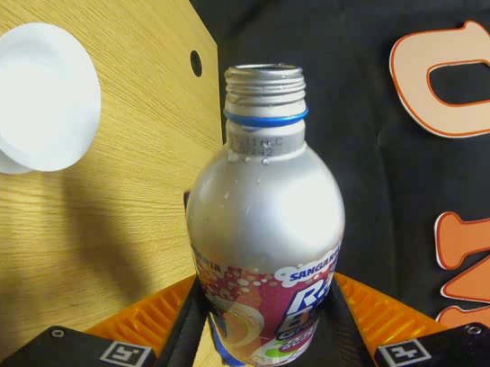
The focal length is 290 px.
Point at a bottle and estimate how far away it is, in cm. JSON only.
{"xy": [265, 203], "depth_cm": 9.0}
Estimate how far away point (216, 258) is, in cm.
9.6
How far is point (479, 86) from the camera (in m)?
0.498
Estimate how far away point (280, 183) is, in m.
0.092
